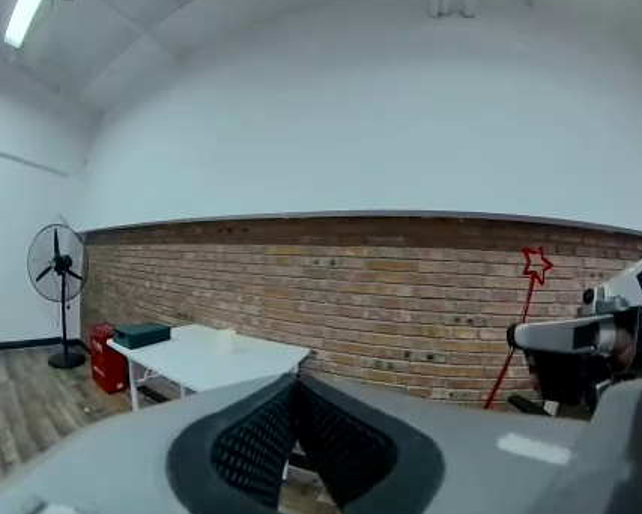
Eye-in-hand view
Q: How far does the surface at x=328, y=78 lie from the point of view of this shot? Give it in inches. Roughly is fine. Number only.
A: 44
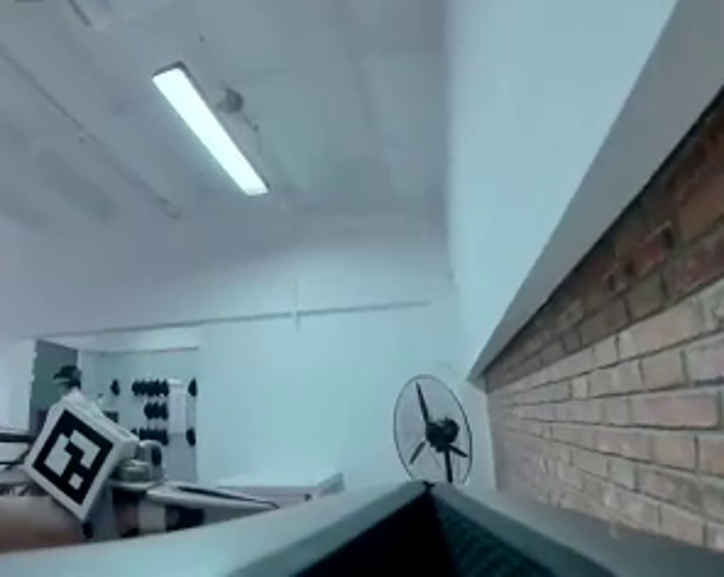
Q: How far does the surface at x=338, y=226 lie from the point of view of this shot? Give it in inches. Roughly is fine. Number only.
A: 139
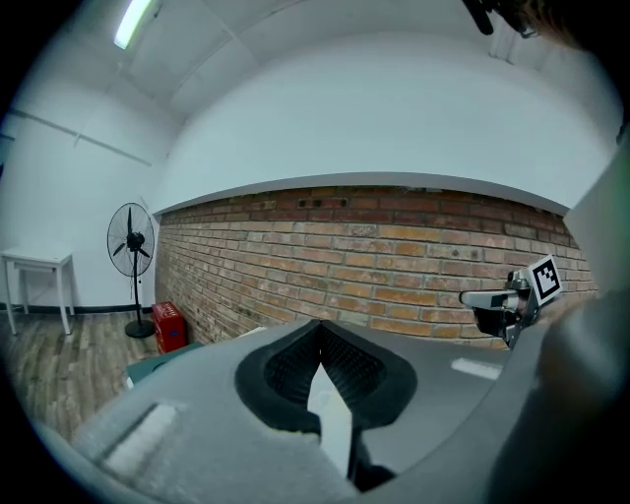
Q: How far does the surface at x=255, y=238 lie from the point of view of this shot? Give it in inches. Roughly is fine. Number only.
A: 30
